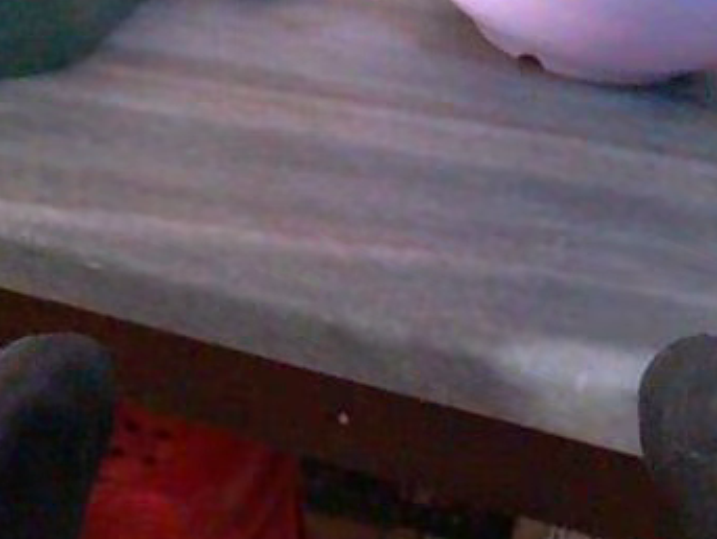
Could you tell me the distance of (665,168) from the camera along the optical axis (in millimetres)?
216

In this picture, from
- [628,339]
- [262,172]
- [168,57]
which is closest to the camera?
[628,339]

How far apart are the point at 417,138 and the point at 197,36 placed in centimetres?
7.2

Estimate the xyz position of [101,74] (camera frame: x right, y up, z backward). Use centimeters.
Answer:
(-6.5, 4.9, -21.6)

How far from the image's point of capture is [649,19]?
0.676 ft

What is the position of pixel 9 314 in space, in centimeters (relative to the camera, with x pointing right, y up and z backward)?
(-7.8, -1.0, -18.6)

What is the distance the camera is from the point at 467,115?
0.22 meters

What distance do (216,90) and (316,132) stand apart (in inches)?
1.17

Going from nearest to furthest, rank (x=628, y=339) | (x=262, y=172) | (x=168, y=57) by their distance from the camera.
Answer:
(x=628, y=339), (x=262, y=172), (x=168, y=57)

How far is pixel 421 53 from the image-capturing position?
24.6 centimetres

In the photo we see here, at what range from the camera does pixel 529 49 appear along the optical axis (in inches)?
9.27

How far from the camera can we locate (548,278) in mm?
178

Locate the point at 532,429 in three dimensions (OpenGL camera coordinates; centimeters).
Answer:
(3.5, -3.3, -17.2)

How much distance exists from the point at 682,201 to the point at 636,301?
0.140 feet

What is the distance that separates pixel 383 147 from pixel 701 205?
0.251ft

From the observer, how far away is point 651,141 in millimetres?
225

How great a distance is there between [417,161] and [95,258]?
0.08 m

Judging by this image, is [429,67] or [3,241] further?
[429,67]

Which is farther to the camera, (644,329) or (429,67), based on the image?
(429,67)

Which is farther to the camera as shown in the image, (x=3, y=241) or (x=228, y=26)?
(x=228, y=26)

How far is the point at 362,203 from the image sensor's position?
19.0 cm

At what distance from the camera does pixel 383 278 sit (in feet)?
0.56

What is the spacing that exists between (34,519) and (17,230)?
11.0 centimetres
